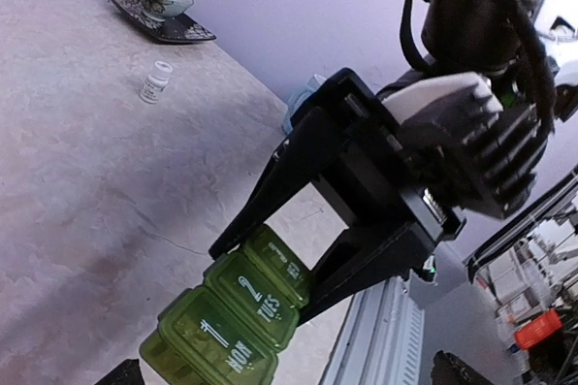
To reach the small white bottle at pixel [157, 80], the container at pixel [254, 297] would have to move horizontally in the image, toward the left.
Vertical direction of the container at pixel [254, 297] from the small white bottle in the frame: down
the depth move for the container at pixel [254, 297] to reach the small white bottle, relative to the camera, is farther
